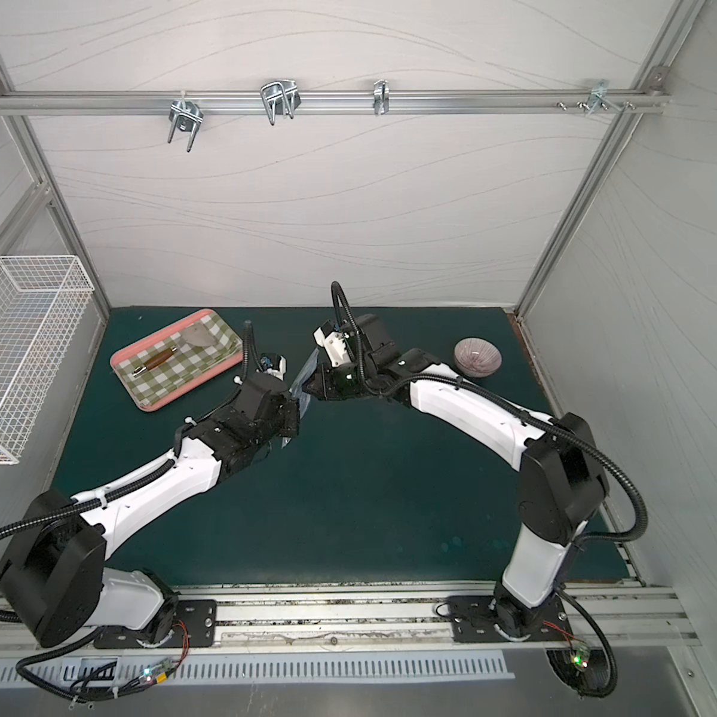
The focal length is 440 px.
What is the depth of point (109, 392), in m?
1.062
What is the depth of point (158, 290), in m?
1.214
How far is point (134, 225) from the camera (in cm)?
104.3
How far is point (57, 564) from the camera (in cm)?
41.8
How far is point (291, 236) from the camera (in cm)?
110.4
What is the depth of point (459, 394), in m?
0.579
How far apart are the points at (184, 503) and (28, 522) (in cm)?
18.2
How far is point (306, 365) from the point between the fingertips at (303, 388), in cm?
4.9
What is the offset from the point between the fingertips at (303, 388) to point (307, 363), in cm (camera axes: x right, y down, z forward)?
0.9, -4.9, 1.4
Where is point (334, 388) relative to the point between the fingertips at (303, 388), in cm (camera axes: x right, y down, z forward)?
5.5, -0.8, -9.4
